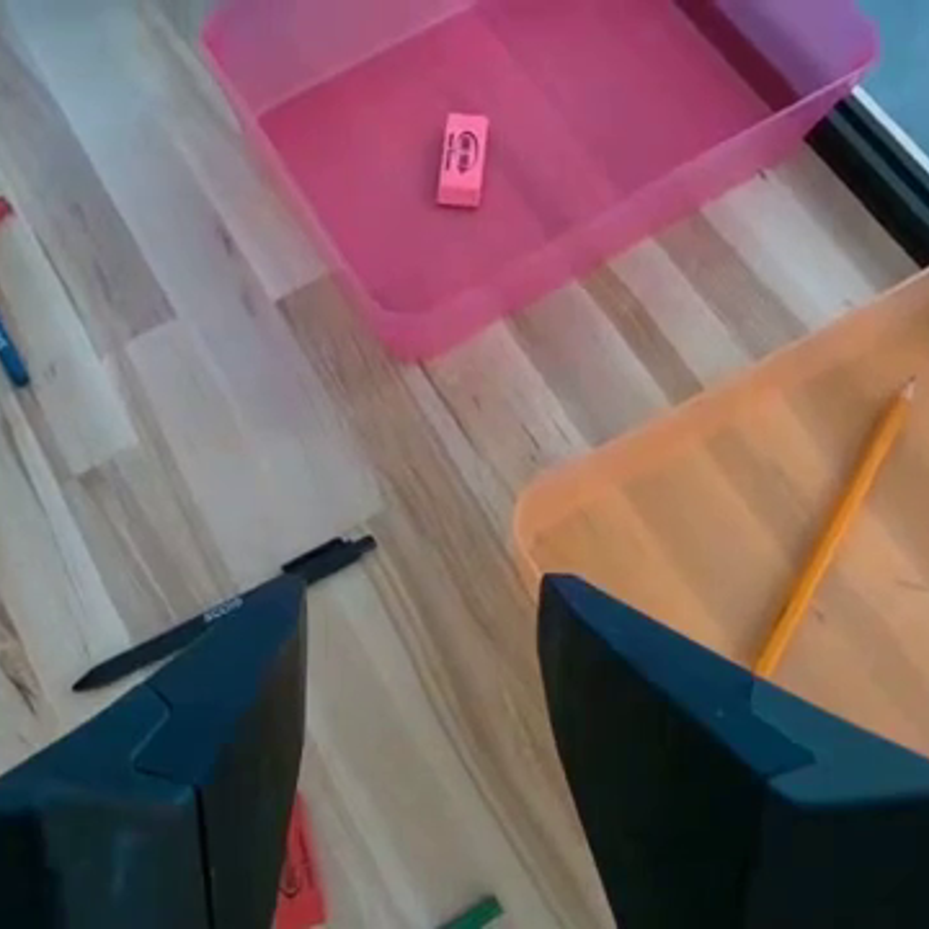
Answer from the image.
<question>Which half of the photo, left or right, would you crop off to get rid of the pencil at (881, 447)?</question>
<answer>Right.</answer>
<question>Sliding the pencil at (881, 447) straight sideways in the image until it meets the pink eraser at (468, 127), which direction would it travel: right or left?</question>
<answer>Left.</answer>
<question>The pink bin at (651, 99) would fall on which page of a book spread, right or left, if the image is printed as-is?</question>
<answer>Right.</answer>
